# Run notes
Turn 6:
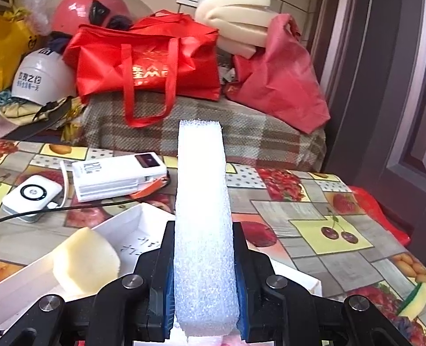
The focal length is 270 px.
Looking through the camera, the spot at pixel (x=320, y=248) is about 41.5 cm away.
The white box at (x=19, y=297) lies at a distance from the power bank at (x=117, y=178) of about 23.6 cm.
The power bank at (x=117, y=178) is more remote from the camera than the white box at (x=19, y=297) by 21.1 cm.
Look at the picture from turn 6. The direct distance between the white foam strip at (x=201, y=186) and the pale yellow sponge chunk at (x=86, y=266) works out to 17.7 cm.
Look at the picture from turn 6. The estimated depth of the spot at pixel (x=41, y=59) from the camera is 60.4 cm.
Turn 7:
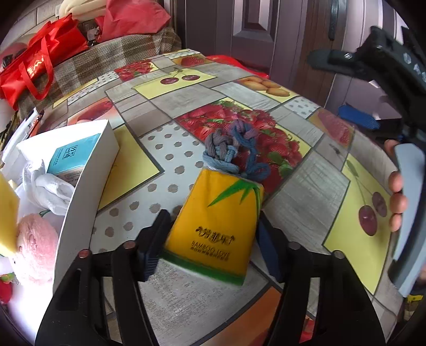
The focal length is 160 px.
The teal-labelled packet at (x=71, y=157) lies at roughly 12.0 cm from the camera.
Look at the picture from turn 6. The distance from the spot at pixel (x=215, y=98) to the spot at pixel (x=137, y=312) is 71.3 cm.
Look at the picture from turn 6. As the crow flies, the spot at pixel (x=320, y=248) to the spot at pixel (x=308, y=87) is 49.4 cm.
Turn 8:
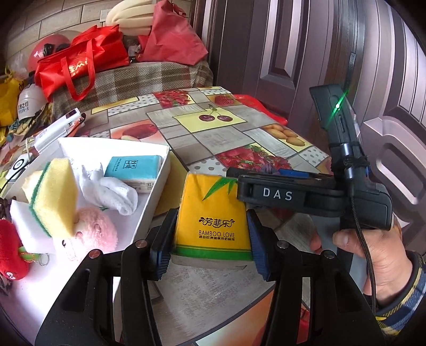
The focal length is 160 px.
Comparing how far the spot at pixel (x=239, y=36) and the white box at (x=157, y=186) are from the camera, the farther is the spot at pixel (x=239, y=36).
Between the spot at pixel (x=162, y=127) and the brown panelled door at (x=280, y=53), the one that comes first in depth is the spot at pixel (x=162, y=127).
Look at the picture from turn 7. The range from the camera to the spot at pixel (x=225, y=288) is 9.0 cm.
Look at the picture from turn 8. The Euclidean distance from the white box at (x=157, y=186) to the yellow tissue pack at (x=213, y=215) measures 8.7 cm.
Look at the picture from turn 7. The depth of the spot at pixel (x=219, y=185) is 10.7 cm.
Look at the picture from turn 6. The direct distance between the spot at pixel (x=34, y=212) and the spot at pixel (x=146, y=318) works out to 29.3 cm.
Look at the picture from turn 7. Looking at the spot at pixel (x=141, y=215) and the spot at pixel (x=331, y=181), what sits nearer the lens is the spot at pixel (x=141, y=215).
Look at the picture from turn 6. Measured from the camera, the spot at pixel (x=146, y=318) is 6.5 cm away.
